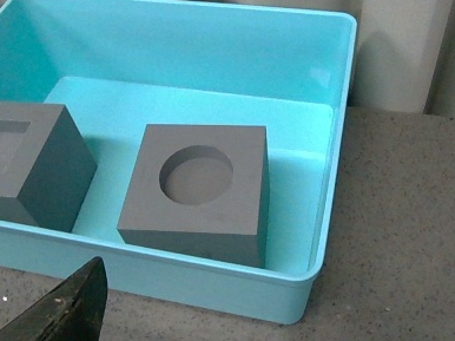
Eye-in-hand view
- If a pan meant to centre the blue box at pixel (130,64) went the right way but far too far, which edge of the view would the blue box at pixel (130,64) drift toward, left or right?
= right
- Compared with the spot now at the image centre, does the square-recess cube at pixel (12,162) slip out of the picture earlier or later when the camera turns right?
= earlier
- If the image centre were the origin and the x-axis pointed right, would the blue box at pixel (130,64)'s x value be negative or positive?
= negative
